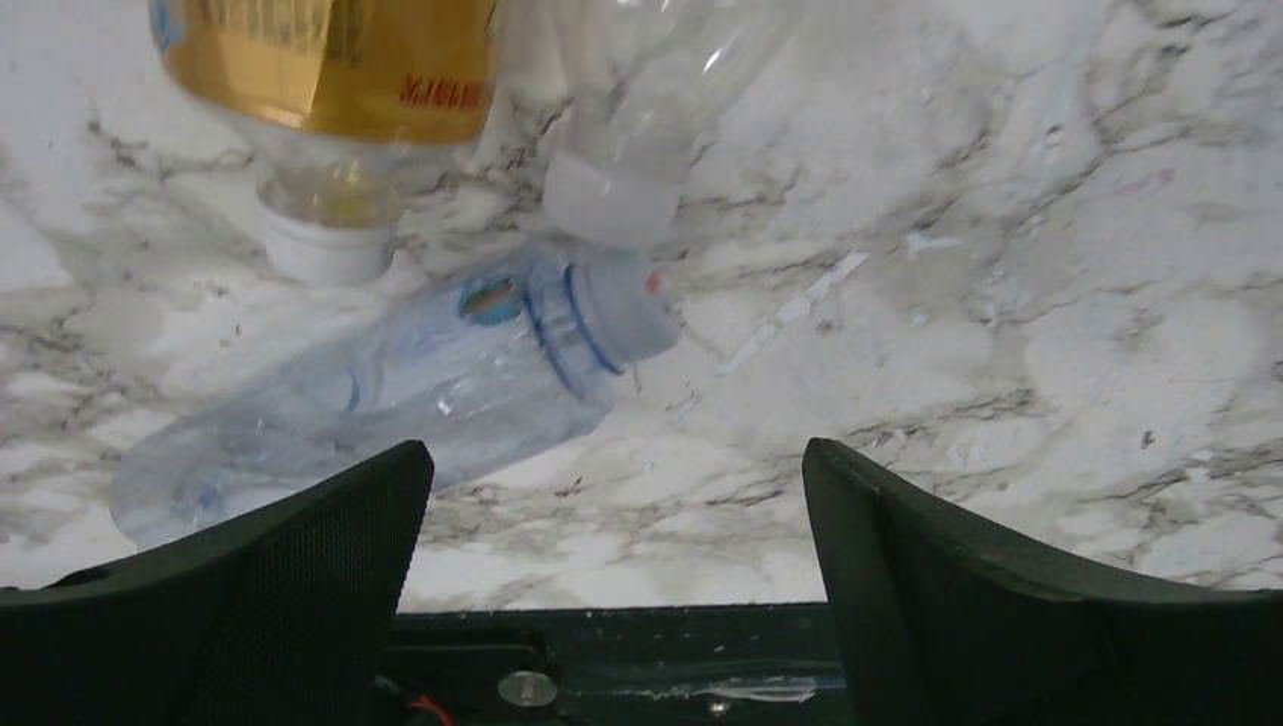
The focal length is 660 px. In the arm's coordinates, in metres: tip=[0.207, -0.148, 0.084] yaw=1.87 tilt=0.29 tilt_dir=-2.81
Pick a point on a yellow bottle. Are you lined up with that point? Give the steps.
Yellow bottle: pixel (350, 82)
Spot straight below the gripper: (620, 373)
Error right in the image ≈ -0.046 m
Error up in the image ≈ 0.077 m
Image right, in the arm's axes = (cos(yaw), sin(yaw)) = (cos(1.87), sin(1.87)) = (-0.295, 0.956)
Image up, in the arm's axes = (-sin(yaw), cos(yaw)) = (-0.956, -0.295)
Move = error right × image right + error up × image up = -0.046 × (-0.295, 0.956) + 0.077 × (-0.956, -0.295) = (-0.060, -0.067) m
Target = tip + move = (0.207, -0.148) + (-0.060, -0.067) = (0.147, -0.215) m
Distance to move = √((-0.060)² + (-0.067)²) = 0.090 m
Lined up (within 0.02 m)? 0.090 ≥ 0.02, so no
